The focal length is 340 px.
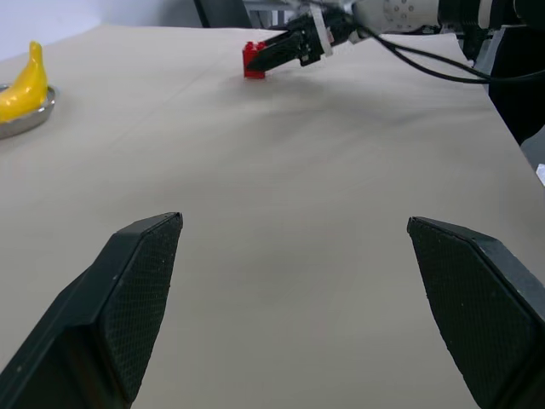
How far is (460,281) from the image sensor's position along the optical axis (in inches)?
2.94

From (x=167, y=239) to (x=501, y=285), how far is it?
7.7cm

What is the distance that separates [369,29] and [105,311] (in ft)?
1.414

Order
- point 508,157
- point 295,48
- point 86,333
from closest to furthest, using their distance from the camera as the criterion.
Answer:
point 86,333 → point 508,157 → point 295,48

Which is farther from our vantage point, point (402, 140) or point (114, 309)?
point (402, 140)

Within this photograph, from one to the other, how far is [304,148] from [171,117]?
181 millimetres

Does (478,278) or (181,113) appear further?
(181,113)

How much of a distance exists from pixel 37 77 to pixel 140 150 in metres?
0.177

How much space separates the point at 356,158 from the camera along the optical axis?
1.025ft

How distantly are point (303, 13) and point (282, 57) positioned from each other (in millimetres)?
57

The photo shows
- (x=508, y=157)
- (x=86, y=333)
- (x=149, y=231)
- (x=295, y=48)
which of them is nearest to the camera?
(x=86, y=333)

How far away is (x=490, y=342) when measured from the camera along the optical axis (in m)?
0.065

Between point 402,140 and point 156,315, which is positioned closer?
point 156,315

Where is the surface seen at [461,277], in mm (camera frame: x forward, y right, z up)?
(75, 42, -16)

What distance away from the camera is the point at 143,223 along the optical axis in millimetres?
85

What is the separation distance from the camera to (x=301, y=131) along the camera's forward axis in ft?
1.175

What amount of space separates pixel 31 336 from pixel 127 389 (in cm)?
2.1

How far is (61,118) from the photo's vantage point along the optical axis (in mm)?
423

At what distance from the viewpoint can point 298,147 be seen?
1.091 ft

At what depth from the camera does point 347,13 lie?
1.277 feet

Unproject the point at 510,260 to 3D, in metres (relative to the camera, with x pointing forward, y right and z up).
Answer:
(0.070, 0.050, -0.012)

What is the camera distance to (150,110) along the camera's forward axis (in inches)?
16.87

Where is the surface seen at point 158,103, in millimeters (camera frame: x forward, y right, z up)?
(444, -151, 136)
